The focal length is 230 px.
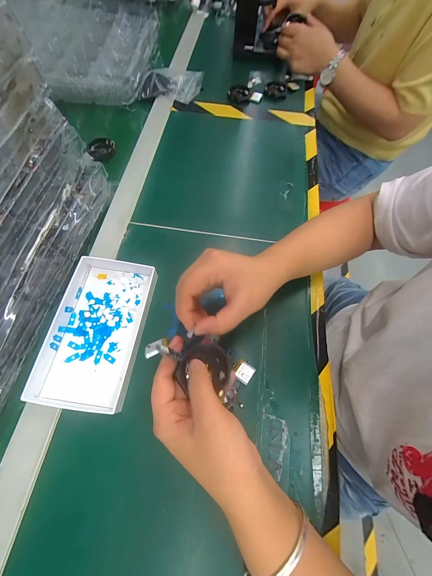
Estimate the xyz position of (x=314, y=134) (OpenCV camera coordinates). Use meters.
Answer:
(0.200, -0.313, 0.472)

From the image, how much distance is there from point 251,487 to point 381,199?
33.1 centimetres

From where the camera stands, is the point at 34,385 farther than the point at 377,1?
No

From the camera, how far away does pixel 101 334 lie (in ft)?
0.958

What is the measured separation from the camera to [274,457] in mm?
248

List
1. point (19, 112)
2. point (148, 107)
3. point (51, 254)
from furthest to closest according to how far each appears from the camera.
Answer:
point (148, 107), point (51, 254), point (19, 112)

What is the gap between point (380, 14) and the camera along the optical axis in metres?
0.500

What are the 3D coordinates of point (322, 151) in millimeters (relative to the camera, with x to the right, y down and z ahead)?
(315, -405, 688)

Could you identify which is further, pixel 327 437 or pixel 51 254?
pixel 51 254

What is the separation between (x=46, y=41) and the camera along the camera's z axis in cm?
50.4

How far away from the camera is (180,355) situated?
21.6 cm

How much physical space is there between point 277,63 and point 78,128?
0.491 metres

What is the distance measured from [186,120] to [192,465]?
0.570m

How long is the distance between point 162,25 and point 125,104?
54.4cm

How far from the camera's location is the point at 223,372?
8.54 inches

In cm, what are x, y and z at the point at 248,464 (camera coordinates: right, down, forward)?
(2.4, 12.8, 16.8)

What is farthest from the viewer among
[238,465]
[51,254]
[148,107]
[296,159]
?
[148,107]

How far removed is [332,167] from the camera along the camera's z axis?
2.283 ft

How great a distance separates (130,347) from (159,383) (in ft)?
0.323

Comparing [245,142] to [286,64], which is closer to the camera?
[245,142]

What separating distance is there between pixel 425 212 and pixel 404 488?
0.864ft

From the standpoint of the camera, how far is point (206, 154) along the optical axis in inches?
17.57

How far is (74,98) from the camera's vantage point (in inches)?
19.01
